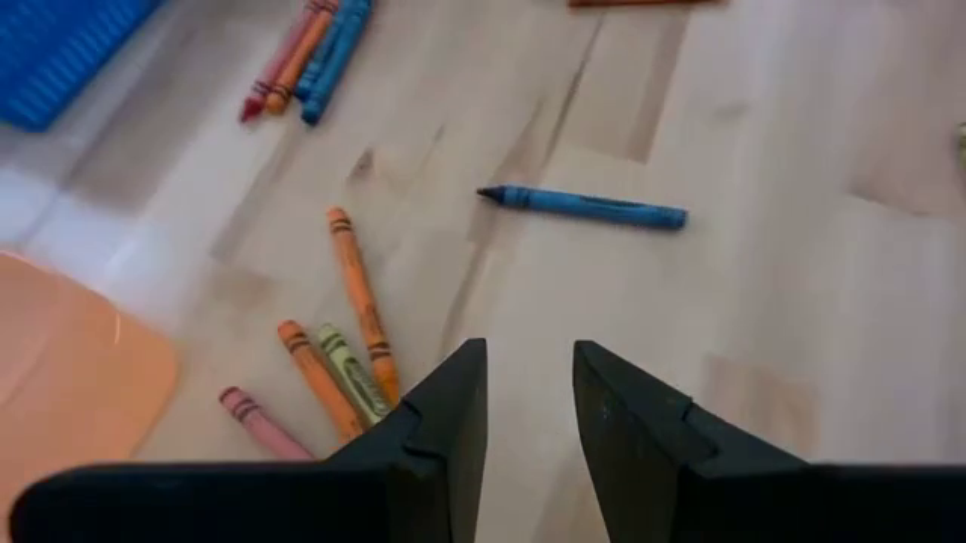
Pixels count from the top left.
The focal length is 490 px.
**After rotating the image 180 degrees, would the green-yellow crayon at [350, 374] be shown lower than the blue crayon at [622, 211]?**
No

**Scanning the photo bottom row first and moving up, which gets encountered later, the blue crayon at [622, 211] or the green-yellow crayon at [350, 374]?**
The blue crayon

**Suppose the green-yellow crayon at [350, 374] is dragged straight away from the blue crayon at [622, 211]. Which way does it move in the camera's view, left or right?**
Left

